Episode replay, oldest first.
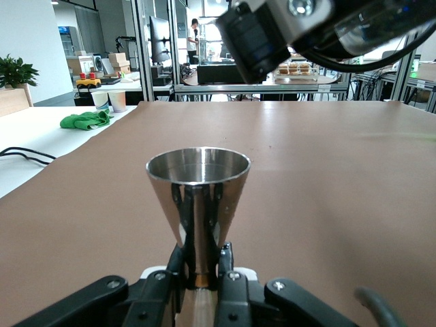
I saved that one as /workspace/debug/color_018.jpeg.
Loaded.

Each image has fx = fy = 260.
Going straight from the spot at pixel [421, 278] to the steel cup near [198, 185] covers 33.4cm.
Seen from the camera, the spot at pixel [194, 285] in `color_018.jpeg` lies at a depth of 13.8cm.
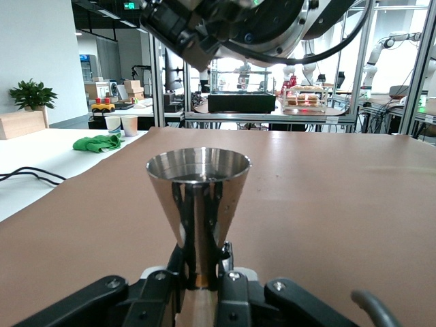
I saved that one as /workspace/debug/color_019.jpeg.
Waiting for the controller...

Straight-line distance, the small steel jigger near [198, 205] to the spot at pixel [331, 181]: 63.4cm.
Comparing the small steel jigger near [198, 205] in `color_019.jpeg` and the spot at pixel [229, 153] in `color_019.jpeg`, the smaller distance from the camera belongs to the small steel jigger near [198, 205] in `color_019.jpeg`.
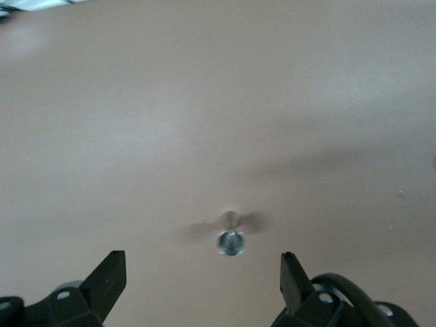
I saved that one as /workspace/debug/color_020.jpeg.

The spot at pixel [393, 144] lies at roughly 53.4cm from the camera.
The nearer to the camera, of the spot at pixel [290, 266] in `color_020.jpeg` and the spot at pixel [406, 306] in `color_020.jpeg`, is the spot at pixel [290, 266] in `color_020.jpeg`.
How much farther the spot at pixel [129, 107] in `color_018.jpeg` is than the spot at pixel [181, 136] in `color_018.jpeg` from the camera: 44.9cm.
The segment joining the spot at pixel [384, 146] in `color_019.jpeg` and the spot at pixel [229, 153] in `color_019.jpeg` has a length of 108.8cm.
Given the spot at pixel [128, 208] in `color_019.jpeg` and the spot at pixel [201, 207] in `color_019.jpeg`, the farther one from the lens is the spot at pixel [128, 208] in `color_019.jpeg`.
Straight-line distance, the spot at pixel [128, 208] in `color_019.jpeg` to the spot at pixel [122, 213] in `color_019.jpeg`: 2.3cm.
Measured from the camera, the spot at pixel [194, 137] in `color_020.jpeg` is 54.0cm away.
